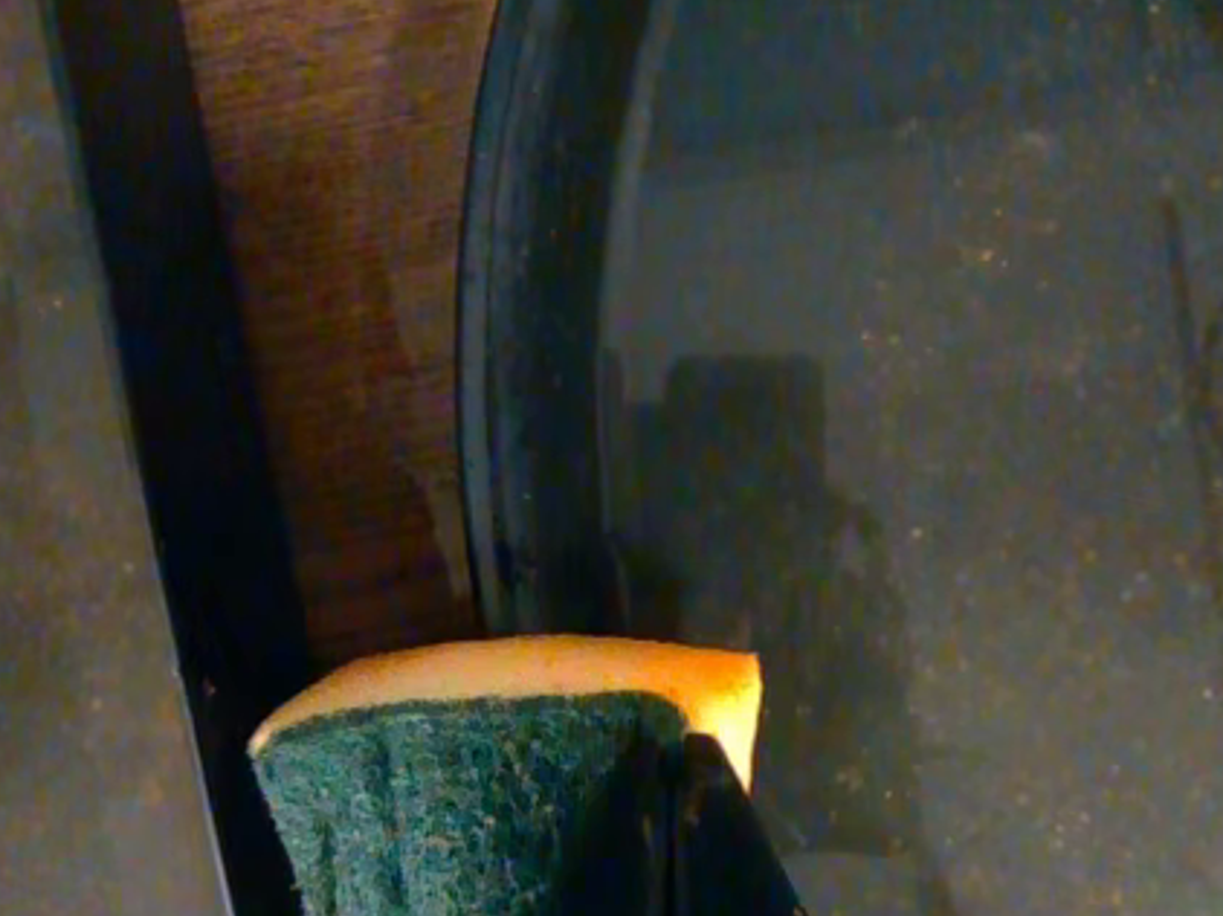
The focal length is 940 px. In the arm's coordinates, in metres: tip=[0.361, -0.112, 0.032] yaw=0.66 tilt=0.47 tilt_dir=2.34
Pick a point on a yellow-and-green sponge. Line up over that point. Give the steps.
Yellow-and-green sponge: at (476, 784)
Going straight down, the gripper lands at: (688, 696)
Offset right in the image ≈ -0.020 m
Offset up in the image ≈ -0.002 m
Image right, in the arm's axes = (cos(yaw), sin(yaw)) = (cos(0.66), sin(0.66)) = (0.790, 0.613)
Image up, in the arm's axes = (-sin(yaw), cos(yaw)) = (-0.613, 0.790)
Move = offset right × image right + offset up × image up = -0.020 × (0.790, 0.613) + (-0.002) × (-0.613, 0.790) = (-0.015, -0.014) m
Goal = tip + move = (0.361, -0.112) + (-0.015, -0.014) = (0.346, -0.126) m
Length of the move = √((-0.015)² + (-0.014)²) = 0.021 m
Lined up before the move (within 0.02 m)? 0.021 ≥ 0.02, so no
